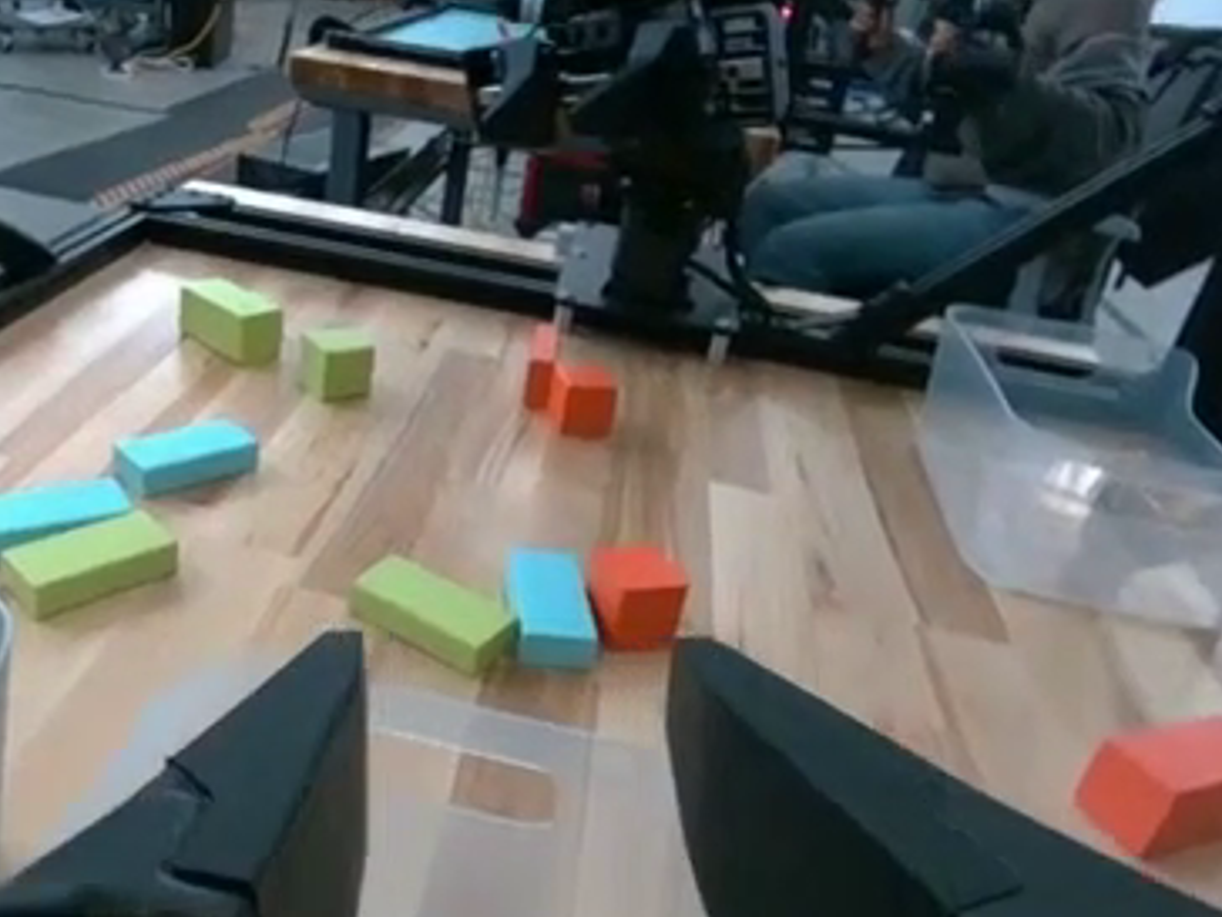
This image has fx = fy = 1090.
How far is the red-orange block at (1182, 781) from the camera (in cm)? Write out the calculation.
Physical size: about 4.0 cm
Edges: (1169, 727), (1198, 844)
Size in pixels = sqrt((1198 - 1169)^2 + (844 - 727)^2) = 121 px
Distance from the camera = focal length * physical size / size in pixels = 1090 * 4.0 / 121 = 36.0 cm
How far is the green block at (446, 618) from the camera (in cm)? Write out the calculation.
Physical size: about 6.4 cm
Edges: (363, 577), (505, 648)
Size in pixels = sqrt((505 - 363)^2 + (648 - 577)^2) = 159 px
Distance from the camera = focal length * physical size / size in pixels = 1090 * 6.4 / 159 = 43.9 cm
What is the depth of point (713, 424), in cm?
64.8
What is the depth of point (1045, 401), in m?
0.690
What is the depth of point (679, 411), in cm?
65.6
